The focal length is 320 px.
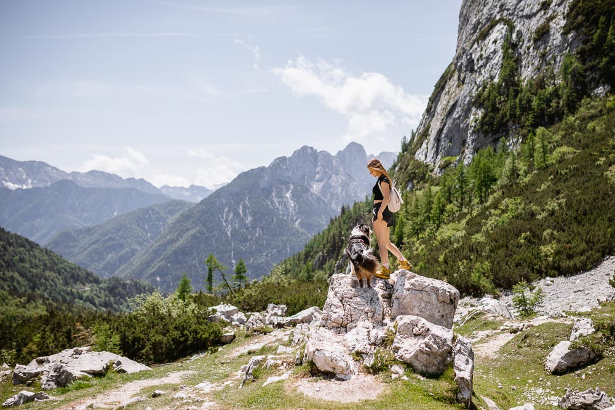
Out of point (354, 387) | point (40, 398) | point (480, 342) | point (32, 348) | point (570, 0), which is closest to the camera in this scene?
point (354, 387)

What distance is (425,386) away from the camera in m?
8.41

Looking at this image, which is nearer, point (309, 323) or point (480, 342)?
point (480, 342)

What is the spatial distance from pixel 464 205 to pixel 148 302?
4988 centimetres

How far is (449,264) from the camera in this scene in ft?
110

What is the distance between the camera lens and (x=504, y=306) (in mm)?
21375

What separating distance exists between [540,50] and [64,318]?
95610mm

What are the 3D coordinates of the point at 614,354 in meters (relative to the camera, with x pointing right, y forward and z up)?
(10.61, 11.08, -5.18)

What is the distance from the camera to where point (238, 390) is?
34.8 ft

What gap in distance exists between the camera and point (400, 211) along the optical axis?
67125mm

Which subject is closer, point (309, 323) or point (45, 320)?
point (309, 323)

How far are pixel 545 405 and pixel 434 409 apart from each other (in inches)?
212

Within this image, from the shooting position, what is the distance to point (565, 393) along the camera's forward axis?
401 inches

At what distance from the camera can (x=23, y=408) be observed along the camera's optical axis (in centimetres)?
1195

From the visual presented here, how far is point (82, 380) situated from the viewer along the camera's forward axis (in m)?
15.6

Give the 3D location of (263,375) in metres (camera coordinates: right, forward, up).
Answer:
(-1.52, 11.09, -5.91)

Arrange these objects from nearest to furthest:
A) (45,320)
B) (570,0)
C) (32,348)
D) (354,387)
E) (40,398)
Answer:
(354,387), (40,398), (32,348), (45,320), (570,0)

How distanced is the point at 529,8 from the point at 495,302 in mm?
85935

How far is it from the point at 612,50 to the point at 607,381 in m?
65.7

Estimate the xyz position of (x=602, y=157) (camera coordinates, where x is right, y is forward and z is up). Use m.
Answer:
(33.07, 35.97, 5.38)

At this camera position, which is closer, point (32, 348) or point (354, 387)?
point (354, 387)

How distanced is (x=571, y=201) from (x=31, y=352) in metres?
48.3

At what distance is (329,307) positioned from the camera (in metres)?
11.8
